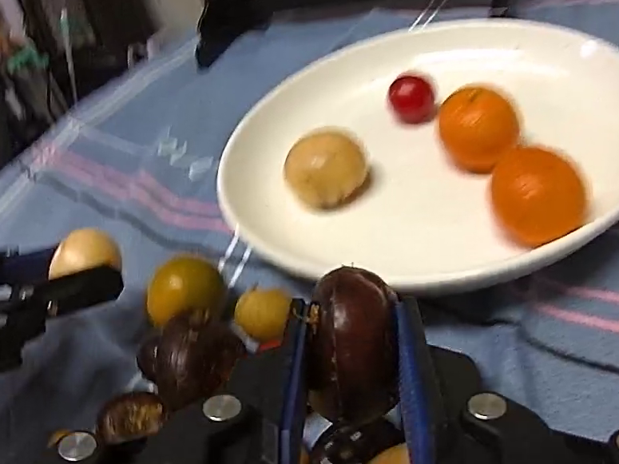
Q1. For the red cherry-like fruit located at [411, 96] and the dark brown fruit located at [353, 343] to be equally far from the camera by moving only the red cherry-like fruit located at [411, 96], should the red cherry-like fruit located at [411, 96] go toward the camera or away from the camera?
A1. toward the camera

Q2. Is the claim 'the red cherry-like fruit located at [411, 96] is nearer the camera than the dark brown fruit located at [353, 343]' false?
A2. yes

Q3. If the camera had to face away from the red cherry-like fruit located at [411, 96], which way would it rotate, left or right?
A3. left

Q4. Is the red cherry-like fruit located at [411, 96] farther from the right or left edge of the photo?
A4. left

